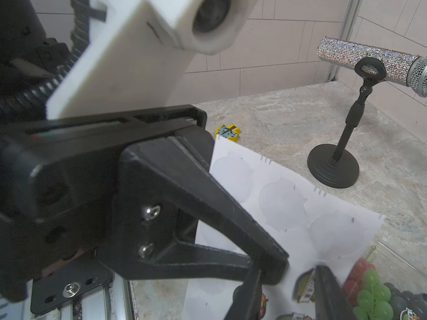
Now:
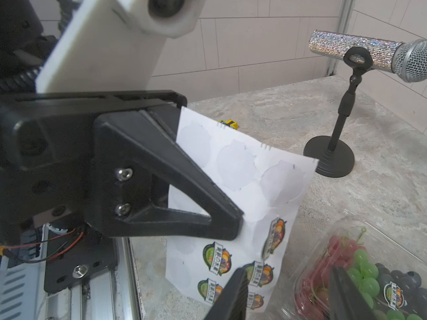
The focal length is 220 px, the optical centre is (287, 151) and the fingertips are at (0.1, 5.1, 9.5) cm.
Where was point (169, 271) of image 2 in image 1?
[187, 312]
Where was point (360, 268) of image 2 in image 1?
[371, 290]
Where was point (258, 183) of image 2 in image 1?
[307, 229]
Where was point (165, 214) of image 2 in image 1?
[192, 252]
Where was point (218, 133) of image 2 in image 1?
[261, 168]
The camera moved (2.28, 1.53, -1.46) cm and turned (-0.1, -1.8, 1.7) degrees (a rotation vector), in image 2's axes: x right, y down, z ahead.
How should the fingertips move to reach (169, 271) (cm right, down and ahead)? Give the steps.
In image 1: (187, 312)
Lens distortion: small
With the camera's turn undone = (187, 312) rotated by (0.1, 1.8, -1.7) degrees = (200, 312)
Parallax in y = 312 − 271 = 41 px
Pixels from centre = 312 − 151 = 161 px
Depth = (focal length × move down − pixels from centre × move ahead) ÷ parallax = (220 × 1.53 − 161 × (-1.46)) ÷ 41 = (336.6 − (-235.06)) ÷ 41 = 571.66 ÷ 41 = 13.9 cm
Right of the camera ≈ -7.4 cm
Down from the camera ≈ 7.0 cm
From the fingertips = (right, down, depth) − fingertips = (-7.4, 7.0, 13.9) − (0.1, 5.1, 9.5) = (-7.5, 1.9, 4.4) cm
Would the fingertips close on that exact spot? no
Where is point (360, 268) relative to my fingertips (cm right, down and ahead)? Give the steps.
In image 1: (371, 290)
Lens distortion: small
With the camera's turn undone = (371, 290) rotated by (0.1, 1.8, -1.7) degrees = (383, 289)
Parallax in x = 383 − 360 = 23 px
Pixels from centre = 383 − 287 = 96 px
Depth = (focal length × move right − pixels from centre × move ahead) ÷ parallax = (220 × 2.28 − 96 × (-1.46)) ÷ 23 = (501.6 − (-140.16)) ÷ 23 = 641.76 ÷ 23 = 27.9 cm
Right of the camera ≈ 9.3 cm
Down from the camera ≈ 13.8 cm
From the fingertips = (right, down, depth) − fingertips = (9.3, 13.8, 27.9) − (0.1, 5.1, 9.5) = (9.2, 8.7, 18.4) cm
Would the fingertips close on that exact spot? no
